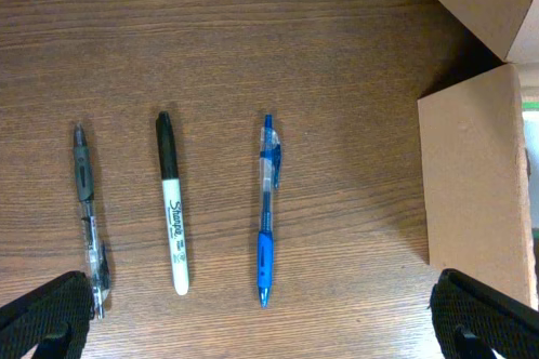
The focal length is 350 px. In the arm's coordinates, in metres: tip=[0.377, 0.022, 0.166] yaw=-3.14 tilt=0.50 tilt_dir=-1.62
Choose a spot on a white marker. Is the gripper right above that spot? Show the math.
White marker: at (165, 132)
Going straight down, the gripper lands at: (260, 218)
Gap right in the image: about -0.071 m
Gap up in the image: about 0.064 m
Image right, in the arm's axes = (cos(yaw), sin(yaw)) = (cos(-3.14), sin(-3.14)) = (-1.000, -0.002)
Image up, in the arm's axes = (-sin(yaw), cos(yaw)) = (0.002, -1.000)
Move = gap right * image right + gap up * image up = -0.071 * (-1.000, -0.002) + 0.064 * (0.002, -1.000) = (0.071, -0.064) m
Goal = tip + move = (0.377, 0.022) + (0.071, -0.064) = (0.448, -0.042) m
Distance to move = sqrt(0.071^2 + (-0.064)^2) = 0.096 m
Lined up (within 0.02 m)? 0.096 >= 0.02, so no
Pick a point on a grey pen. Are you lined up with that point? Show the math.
Grey pen: at (95, 250)
Going straight down, the gripper lands at: (260, 218)
Gap right in the image: about -0.122 m
Gap up in the image: about -0.024 m
Image right, in the arm's axes = (cos(yaw), sin(yaw)) = (cos(-3.14), sin(-3.14)) = (-1.000, -0.002)
Image up, in the arm's axes = (-sin(yaw), cos(yaw)) = (0.002, -1.000)
Move = gap right * image right + gap up * image up = -0.122 * (-1.000, -0.002) + (-0.024) * (0.002, -1.000) = (0.122, 0.024) m
Goal = tip + move = (0.377, 0.022) + (0.122, 0.024) = (0.499, 0.046) m
Distance to move = sqrt(0.122^2 + 0.024^2) = 0.124 m
Lined up (within 0.02 m)? 0.124 >= 0.02, so no
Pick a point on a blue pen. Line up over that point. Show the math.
Blue pen: at (271, 147)
Going straight down, the gripper lands at: (260, 218)
Gap right in the image: about 0.008 m
Gap up in the image: about 0.054 m
Image right, in the arm's axes = (cos(yaw), sin(yaw)) = (cos(-3.14), sin(-3.14)) = (-1.000, -0.002)
Image up, in the arm's axes = (-sin(yaw), cos(yaw)) = (0.002, -1.000)
Move = gap right * image right + gap up * image up = 0.008 * (-1.000, -0.002) + 0.054 * (0.002, -1.000) = (-0.008, -0.054) m
Goal = tip + move = (0.377, 0.022) + (-0.008, -0.054) = (0.369, -0.032) m
Distance to move = sqrt((-0.008)^2 + (-0.054)^2) = 0.055 m
Lined up before the move (within 0.02 m)? 0.055 >= 0.02, so no
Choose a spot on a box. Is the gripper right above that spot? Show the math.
Box: at (538, 12)
Going straight down, the gripper lands at: (260, 218)
Gap right in the image: about 0.143 m
Gap up in the image: about 0.119 m
Image right, in the arm's axes = (cos(yaw), sin(yaw)) = (cos(-3.14), sin(-3.14)) = (-1.000, -0.002)
Image up, in the arm's axes = (-sin(yaw), cos(yaw)) = (0.002, -1.000)
Move = gap right * image right + gap up * image up = 0.143 * (-1.000, -0.002) + 0.119 * (0.002, -1.000) = (-0.143, -0.119) m
Goal = tip + move = (0.377, 0.022) + (-0.143, -0.119) = (0.234, -0.097) m
Distance to move = sqrt((-0.143)^2 + (-0.119)^2) = 0.186 m
Lined up (within 0.02 m)? 0.186 >= 0.02, so no
